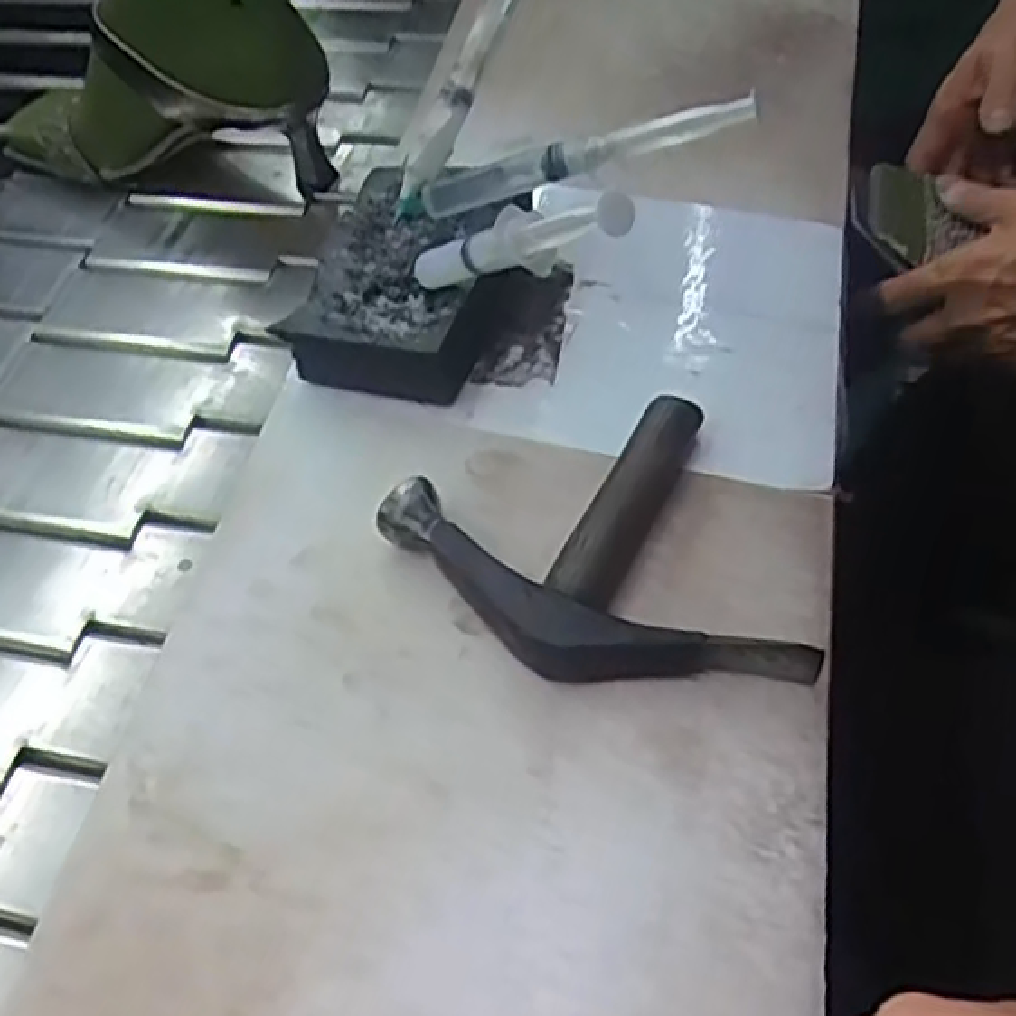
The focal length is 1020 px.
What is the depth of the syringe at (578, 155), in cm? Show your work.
Edges: (398, 212), (756, 98)
Physical span ≈ 17.2 cm
Span in the image = √((756 - 398)² + (212 - 98)²) = 376 px
Distance from the camera = focal length · physical span / span in the image = 1020 · 17.2 / 376 = 46.7 cm
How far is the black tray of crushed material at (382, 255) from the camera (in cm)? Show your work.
Edges: (488, 206), (371, 394)
Physical span ≈ 10.5 cm
Span in the image = √((488 - 371)² + (394 - 206)²) = 221 px
Distance from the camera = focal length · physical span / span in the image = 1020 · 10.5 / 221 = 48.5 cm
